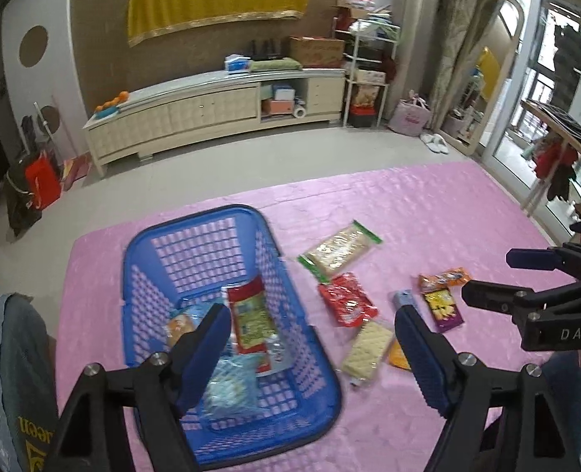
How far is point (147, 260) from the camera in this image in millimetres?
280

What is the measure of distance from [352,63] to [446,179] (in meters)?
1.209

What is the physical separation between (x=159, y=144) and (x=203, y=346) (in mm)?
1578

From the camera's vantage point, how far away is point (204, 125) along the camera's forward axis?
1373 mm

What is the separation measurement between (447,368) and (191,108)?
5.105ft

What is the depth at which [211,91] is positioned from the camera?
4.039 ft

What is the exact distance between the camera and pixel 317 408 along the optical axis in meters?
0.184

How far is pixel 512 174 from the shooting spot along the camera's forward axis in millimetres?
1274

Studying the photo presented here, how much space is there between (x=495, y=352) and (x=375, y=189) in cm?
40.5

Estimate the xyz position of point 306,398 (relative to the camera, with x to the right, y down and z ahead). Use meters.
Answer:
(0.014, 0.180, 0.243)

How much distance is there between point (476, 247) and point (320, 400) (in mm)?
442

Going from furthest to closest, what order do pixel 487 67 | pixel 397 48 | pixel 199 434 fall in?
1. pixel 487 67
2. pixel 397 48
3. pixel 199 434

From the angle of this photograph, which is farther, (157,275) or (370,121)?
(370,121)

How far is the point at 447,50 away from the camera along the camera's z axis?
1229 millimetres

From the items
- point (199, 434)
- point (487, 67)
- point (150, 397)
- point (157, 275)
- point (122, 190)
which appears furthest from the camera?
point (487, 67)

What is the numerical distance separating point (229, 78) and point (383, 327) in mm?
1428

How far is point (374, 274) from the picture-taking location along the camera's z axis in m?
0.386

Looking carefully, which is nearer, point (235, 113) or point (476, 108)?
point (235, 113)

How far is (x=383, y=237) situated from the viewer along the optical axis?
43.8 cm

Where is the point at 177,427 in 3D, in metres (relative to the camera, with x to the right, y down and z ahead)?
(-0.030, 0.049, 0.047)

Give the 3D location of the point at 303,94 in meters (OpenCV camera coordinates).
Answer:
(0.070, -0.911, 1.480)

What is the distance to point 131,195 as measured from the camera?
1167mm

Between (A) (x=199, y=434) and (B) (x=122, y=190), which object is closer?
(A) (x=199, y=434)
